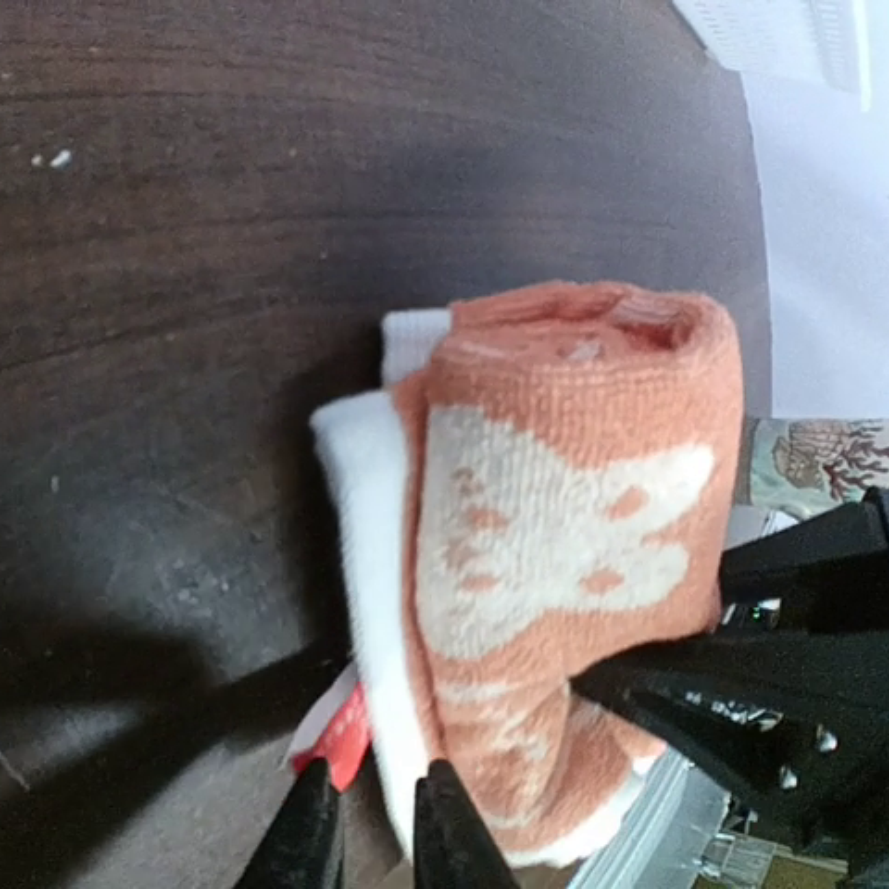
Which way is the orange towel at pixel (552, 458) from the fingertips, left or right, and how far? Reply in plain English. -> Roughly 2.7 cm right.
What's the end-effector-frame vertical offset between the gripper's line and the orange towel at pixel (552, 458)? Reply in plain English. -> I'd say 4.8 cm up.
how far ahead of the gripper tips is the orange towel at pixel (552, 458) along its axis
Reply in plain English. -> Estimated 2.5 cm.
